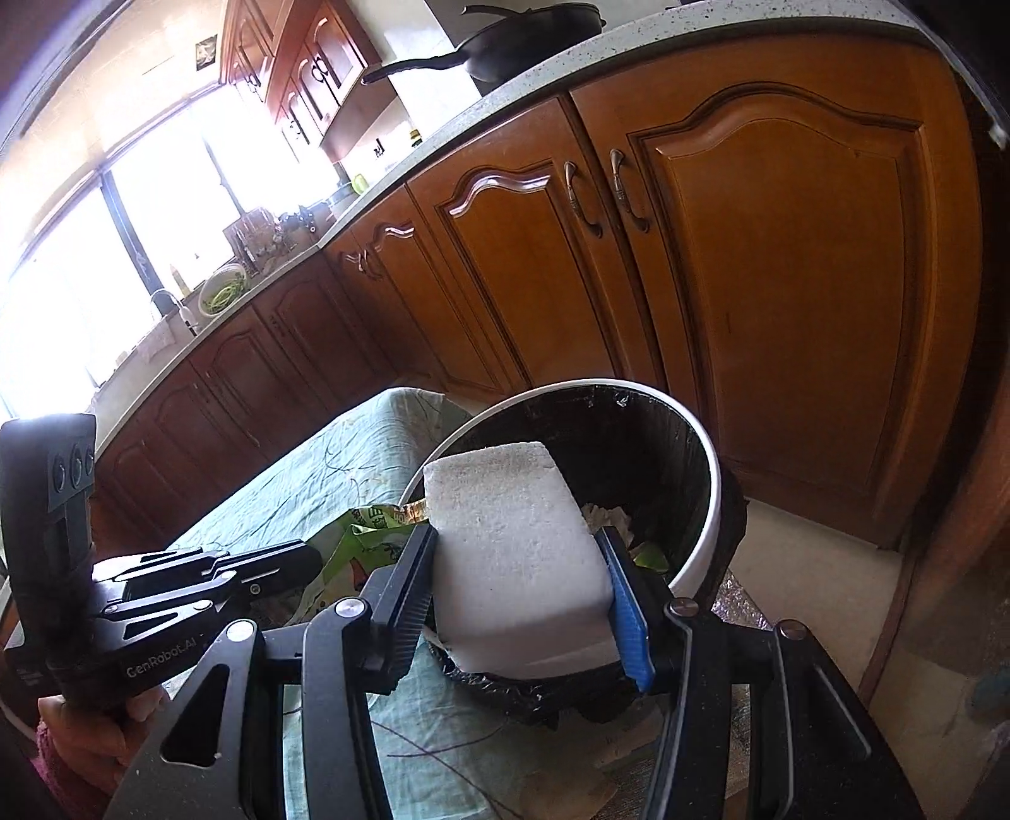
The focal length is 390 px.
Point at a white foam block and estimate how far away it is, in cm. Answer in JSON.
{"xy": [505, 537], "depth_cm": 11.2}
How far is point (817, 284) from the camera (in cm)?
29.1
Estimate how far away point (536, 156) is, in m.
0.424
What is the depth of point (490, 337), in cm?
87.1
